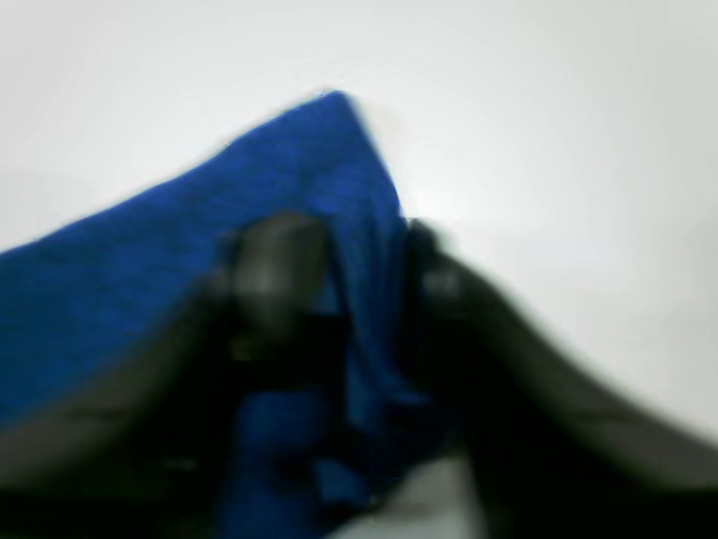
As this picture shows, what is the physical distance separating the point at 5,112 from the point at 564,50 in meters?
0.150

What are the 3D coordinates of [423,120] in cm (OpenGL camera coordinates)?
(1.7, 3.9, -10.6)

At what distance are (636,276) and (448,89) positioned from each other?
0.224 ft

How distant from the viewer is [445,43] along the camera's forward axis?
4.18 inches

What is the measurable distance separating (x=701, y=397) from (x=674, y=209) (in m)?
0.049

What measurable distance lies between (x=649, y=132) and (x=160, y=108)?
130mm

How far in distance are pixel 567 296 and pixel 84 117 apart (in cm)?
13.6

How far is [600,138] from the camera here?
104mm

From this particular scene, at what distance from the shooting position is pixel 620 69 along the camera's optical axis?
0.105 m

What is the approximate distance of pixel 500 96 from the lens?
0.105 m

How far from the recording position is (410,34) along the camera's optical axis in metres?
0.107

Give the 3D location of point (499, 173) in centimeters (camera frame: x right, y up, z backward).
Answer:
(3.6, 2.5, -10.4)

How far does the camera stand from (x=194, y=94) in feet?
0.368

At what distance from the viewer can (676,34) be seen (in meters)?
0.105

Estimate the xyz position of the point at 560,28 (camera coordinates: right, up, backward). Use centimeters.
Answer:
(5.3, 6.3, -10.5)

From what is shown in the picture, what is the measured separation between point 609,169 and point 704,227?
0.029m

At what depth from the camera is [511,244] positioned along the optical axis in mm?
103

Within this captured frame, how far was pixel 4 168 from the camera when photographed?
0.367 ft
